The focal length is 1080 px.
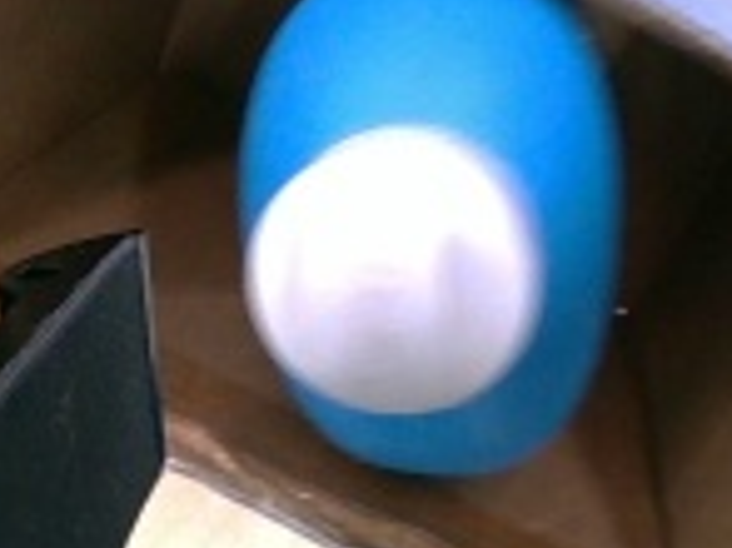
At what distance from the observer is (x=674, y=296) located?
27.7cm

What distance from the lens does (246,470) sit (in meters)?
0.174

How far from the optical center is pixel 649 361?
269mm

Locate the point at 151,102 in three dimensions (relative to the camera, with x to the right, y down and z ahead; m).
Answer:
(-0.055, -0.045, 0.287)

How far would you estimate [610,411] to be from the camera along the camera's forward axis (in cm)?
24.7

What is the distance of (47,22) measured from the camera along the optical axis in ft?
0.681

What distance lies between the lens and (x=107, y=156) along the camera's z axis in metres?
0.248

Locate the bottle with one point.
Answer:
(430, 251)

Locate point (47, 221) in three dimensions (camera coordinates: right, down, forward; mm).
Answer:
(-60, -10, 212)

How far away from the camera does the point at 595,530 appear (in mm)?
205

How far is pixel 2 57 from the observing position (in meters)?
0.193
